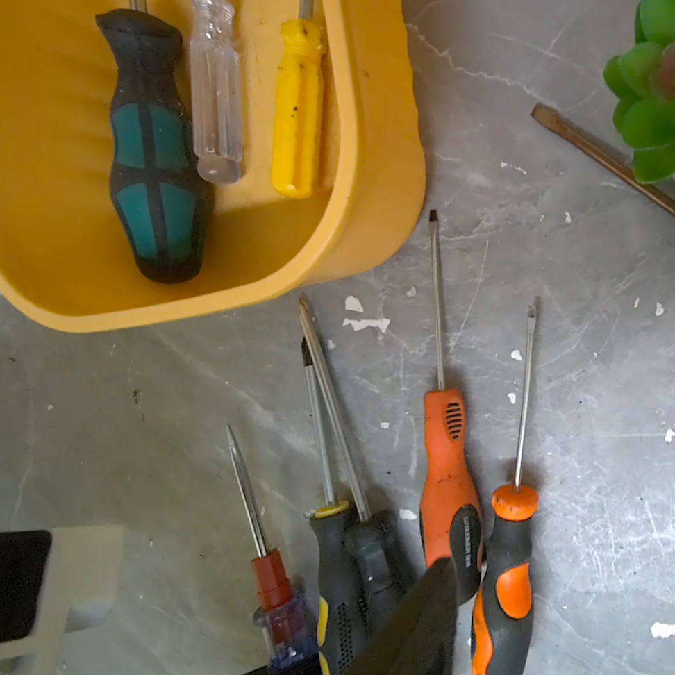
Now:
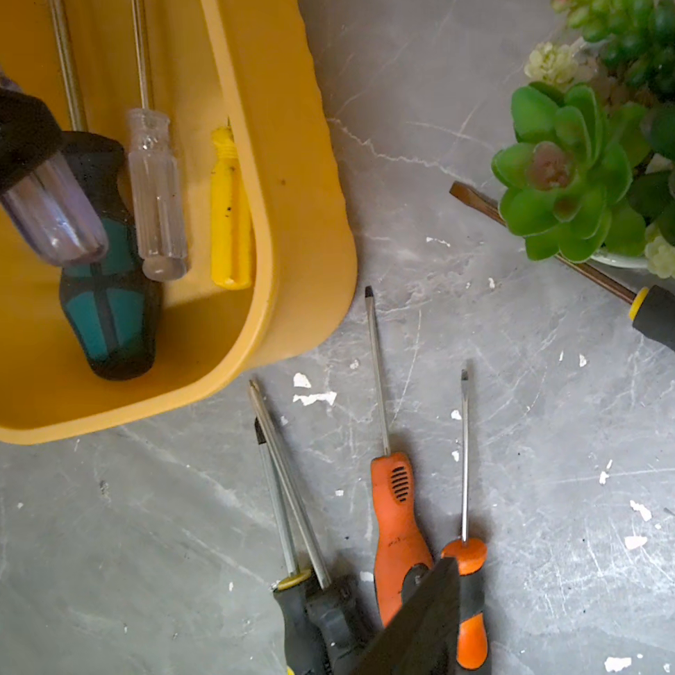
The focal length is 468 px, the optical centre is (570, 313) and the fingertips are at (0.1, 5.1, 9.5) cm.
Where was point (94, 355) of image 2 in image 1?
[143, 252]
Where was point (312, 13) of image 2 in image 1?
out of view
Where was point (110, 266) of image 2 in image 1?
[164, 160]
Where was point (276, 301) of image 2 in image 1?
[355, 201]
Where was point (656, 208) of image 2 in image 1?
out of view
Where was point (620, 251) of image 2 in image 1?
out of view
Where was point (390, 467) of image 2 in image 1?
[444, 402]
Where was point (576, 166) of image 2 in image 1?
out of view
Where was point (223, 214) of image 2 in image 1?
[288, 114]
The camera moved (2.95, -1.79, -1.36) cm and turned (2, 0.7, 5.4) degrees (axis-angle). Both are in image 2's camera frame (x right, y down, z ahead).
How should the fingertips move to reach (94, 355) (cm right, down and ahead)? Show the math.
In image 1: (143, 252)
Lens distortion: small, but non-square pixels can throw off triangulation
Depth by eye ≈ 21.9 cm
Right of the camera ≈ -22.4 cm
Down from the camera ≈ 1.8 cm
Offset = (right, down, depth) - fingertips = (-22.4, 1.8, 21.9) - (0.1, 5.1, 9.5) = (-22.5, -3.3, 12.4) cm
Between the fingers? no
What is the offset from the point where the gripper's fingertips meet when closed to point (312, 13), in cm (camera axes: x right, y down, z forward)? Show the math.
In image 1: out of view, so can't triangulate
Depth by eye ≈ 22.3 cm
Right of the camera ≈ -12.4 cm
Down from the camera ≈ -13.4 cm
Offset = (right, down, depth) - fingertips = (-12.4, -13.4, 22.3) - (0.1, 5.1, 9.5) = (-12.5, -18.5, 12.8) cm
Between the fingers? no
